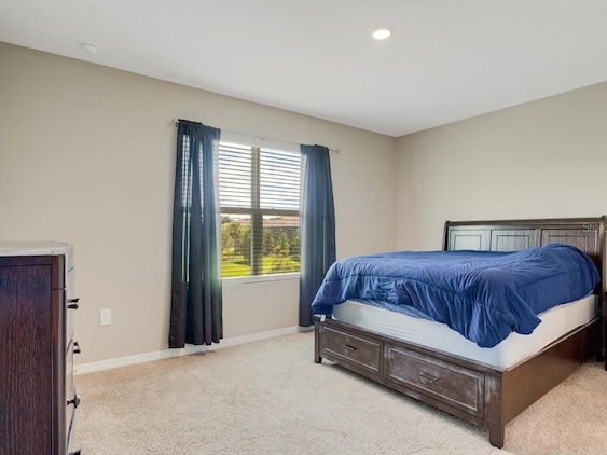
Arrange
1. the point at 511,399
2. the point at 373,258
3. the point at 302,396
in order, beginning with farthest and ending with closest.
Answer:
the point at 373,258
the point at 302,396
the point at 511,399

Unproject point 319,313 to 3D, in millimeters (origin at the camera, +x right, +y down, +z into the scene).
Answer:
(128, 691, 3026)

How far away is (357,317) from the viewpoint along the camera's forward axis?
2.78 metres

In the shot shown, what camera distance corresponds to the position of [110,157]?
295cm

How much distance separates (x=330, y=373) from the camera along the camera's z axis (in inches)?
112

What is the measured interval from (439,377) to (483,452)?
0.41 metres

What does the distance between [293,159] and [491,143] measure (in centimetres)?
214

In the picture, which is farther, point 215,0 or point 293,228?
point 293,228

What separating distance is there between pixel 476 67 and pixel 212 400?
3.12m

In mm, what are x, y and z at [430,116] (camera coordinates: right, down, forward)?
(1426, -1243, 4251)

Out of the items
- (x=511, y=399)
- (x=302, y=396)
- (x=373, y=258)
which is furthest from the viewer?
(x=373, y=258)

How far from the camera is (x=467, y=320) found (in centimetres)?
205

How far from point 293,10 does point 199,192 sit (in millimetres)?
1682

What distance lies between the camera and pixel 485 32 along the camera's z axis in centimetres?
247

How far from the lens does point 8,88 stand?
8.44ft

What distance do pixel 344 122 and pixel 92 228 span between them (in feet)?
9.59

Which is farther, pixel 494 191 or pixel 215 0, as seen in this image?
pixel 494 191

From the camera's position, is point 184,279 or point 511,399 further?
point 184,279

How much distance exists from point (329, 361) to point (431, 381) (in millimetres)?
1045

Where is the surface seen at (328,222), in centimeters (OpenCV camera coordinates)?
(27, -5, 420)

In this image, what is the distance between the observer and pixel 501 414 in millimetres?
1915

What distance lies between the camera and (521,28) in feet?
7.95

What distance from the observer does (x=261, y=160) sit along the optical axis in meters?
3.86
